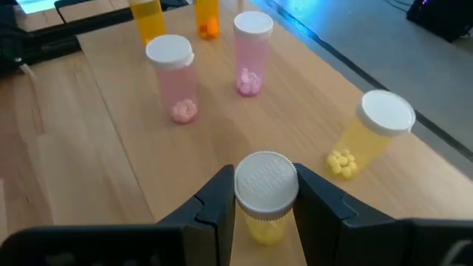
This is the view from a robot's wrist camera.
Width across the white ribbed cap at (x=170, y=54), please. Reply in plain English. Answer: 1.0 inches wide.
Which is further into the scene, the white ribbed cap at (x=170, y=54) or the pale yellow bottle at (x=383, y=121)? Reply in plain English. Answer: That's the white ribbed cap.
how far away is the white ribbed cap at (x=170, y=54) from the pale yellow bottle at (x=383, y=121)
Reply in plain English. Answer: Around 4.7 inches.
